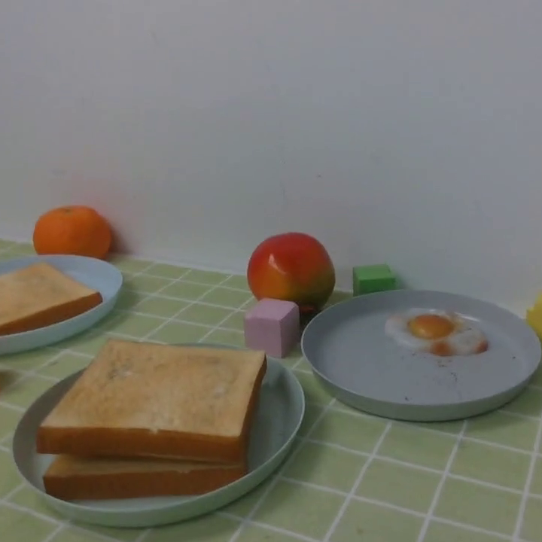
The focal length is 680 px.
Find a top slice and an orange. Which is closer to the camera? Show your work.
Top slice: at (18, 302), depth ≈ 60.8 cm
Orange: at (71, 230), depth ≈ 72.9 cm
Compare the depths: 60.8 < 72.9
Closer to the camera: top slice
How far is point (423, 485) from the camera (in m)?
0.415
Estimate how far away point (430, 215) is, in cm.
61.3
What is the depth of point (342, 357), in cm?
55.3
